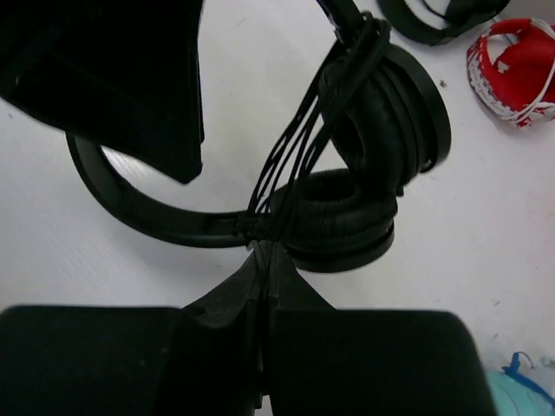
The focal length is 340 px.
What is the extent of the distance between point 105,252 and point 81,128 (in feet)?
0.682

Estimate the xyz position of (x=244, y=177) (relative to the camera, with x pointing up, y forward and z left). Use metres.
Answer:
(0.028, 0.341, 0.041)

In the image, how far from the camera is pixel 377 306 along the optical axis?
0.356 metres

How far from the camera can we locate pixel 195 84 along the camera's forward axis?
0.125 meters

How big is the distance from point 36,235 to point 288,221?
0.784 ft

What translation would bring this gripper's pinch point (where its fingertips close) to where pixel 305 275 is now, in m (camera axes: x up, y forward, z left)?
(-0.050, 0.190, -0.026)

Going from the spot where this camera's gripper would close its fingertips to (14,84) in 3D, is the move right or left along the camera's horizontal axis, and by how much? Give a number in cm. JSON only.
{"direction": "left", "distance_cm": 7.2}

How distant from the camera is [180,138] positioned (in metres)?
0.141

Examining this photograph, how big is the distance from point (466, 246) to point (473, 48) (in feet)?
0.853

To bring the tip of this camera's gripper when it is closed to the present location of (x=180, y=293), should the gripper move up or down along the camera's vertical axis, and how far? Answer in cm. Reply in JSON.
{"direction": "down", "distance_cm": 6.0}

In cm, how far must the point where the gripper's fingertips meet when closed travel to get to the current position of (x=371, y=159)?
6.3

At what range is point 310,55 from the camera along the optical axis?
388 mm

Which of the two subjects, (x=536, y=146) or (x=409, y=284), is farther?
(x=536, y=146)

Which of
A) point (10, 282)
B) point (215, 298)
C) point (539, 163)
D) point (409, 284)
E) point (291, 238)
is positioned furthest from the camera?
point (539, 163)

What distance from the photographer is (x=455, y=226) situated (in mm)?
401

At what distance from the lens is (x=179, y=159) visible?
14.9 centimetres

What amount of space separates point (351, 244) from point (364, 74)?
8.0 cm

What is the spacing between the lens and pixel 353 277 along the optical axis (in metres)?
0.354

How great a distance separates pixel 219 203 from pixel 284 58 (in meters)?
0.179

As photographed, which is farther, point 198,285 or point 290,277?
point 198,285

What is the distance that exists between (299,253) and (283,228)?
0.053 ft

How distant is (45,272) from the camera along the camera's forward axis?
0.279 meters

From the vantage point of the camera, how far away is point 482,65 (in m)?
0.424

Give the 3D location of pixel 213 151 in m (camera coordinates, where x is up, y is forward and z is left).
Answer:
(0.054, 0.336, 0.070)

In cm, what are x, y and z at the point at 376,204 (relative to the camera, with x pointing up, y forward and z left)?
(0.1, 16.8, -4.5)

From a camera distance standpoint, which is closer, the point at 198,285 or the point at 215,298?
the point at 215,298

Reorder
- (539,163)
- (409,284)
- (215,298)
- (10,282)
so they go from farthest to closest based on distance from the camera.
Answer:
(539,163) → (409,284) → (10,282) → (215,298)
